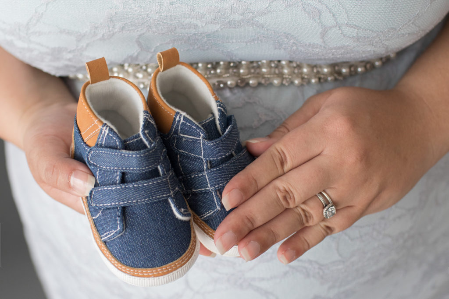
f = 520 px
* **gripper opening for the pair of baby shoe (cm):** 12
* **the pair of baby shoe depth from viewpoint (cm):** 35
